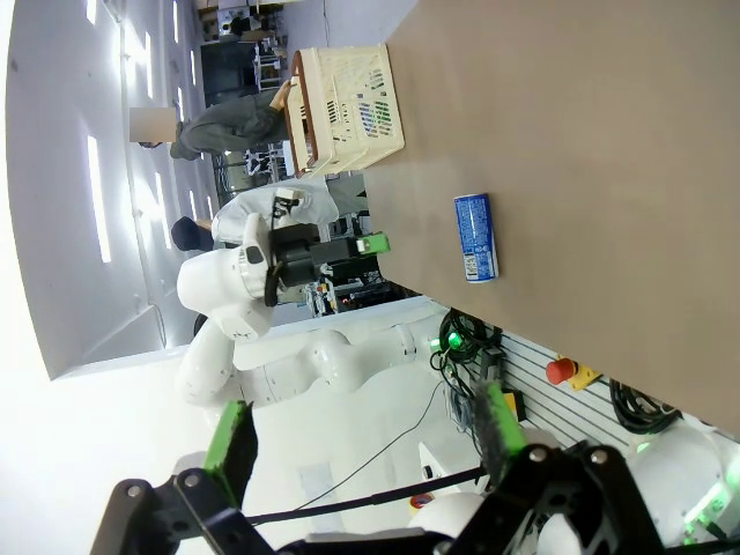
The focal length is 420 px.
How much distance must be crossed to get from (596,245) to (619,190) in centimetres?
7.4

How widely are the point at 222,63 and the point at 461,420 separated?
5.85 m

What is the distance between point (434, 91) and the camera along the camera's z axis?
0.70 m

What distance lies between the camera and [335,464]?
6.044 feet

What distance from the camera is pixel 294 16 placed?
4.53 meters

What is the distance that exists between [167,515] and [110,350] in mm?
2967

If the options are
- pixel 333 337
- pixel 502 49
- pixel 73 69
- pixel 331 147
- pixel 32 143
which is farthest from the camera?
pixel 73 69

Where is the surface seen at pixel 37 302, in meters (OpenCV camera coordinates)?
(-1.767, 0.084, 1.730)

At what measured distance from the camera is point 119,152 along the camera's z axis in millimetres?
3076

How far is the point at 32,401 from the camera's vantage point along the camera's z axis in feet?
5.25

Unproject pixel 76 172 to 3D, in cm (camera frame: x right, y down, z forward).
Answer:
(-201.9, -78.1, 231.6)

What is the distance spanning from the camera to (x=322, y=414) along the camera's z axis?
5.918 feet

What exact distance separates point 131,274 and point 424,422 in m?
2.62

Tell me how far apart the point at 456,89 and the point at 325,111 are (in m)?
0.32

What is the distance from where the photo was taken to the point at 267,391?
99.9cm

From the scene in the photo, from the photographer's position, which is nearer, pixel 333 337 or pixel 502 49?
pixel 502 49

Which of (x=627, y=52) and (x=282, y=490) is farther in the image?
(x=282, y=490)

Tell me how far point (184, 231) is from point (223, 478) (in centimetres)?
199.9

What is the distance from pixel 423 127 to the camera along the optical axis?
78.3 cm

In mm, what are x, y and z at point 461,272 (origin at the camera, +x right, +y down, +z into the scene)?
(170, -26, 771)

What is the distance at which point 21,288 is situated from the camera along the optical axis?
1.58 meters

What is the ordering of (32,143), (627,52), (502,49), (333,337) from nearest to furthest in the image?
(627,52)
(502,49)
(333,337)
(32,143)

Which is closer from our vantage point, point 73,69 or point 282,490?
point 282,490
